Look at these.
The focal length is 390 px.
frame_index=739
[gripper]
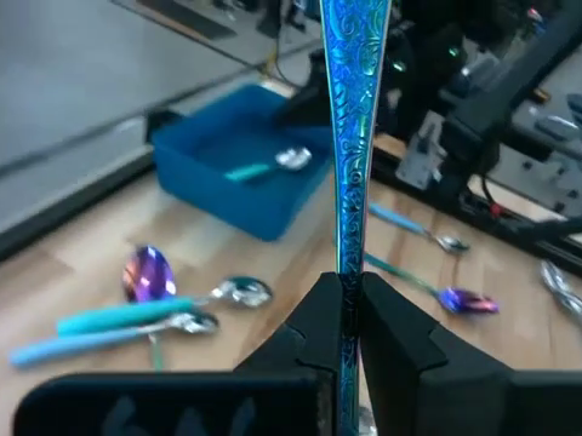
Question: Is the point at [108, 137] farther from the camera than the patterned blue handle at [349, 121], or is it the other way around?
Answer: point at [108, 137]

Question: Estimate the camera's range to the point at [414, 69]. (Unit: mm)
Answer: 392

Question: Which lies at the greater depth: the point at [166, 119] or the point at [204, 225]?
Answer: point at [166, 119]

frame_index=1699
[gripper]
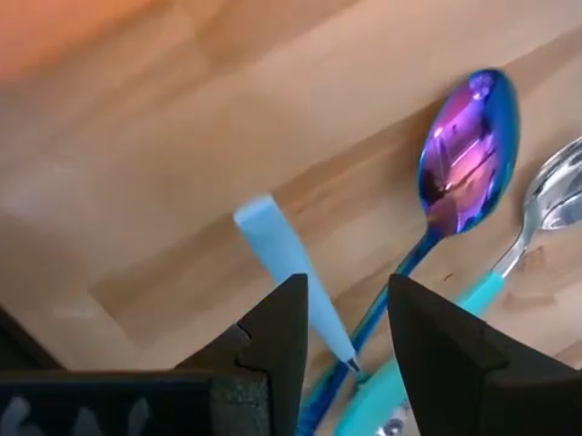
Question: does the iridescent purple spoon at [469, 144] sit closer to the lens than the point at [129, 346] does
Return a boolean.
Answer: True

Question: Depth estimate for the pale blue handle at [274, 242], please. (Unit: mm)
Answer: 157

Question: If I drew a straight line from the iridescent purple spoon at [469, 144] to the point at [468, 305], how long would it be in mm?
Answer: 80

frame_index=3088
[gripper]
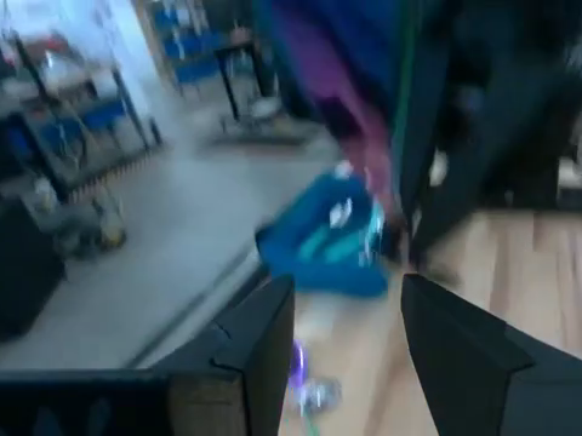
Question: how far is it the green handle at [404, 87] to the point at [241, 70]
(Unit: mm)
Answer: 5244

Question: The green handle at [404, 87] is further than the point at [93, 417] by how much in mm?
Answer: 108

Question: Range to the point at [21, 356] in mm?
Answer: 2019

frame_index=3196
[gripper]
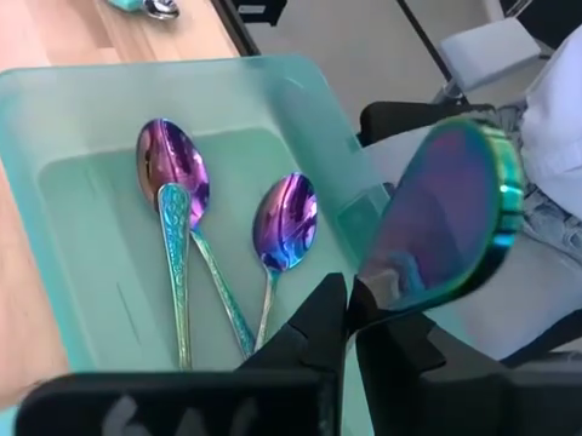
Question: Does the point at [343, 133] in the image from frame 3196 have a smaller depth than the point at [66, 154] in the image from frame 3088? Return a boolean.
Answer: True

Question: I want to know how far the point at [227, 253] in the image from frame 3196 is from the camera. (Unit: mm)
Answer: 258

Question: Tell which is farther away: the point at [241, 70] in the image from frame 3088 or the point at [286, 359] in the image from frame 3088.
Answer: point at [241, 70] in the image from frame 3088

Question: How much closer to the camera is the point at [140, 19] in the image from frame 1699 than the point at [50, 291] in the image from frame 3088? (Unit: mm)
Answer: 2331

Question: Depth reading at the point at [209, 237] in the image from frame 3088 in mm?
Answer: 2688

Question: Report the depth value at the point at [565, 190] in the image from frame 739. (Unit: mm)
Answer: 2540

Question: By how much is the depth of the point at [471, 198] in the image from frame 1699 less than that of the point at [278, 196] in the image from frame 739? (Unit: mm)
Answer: 392

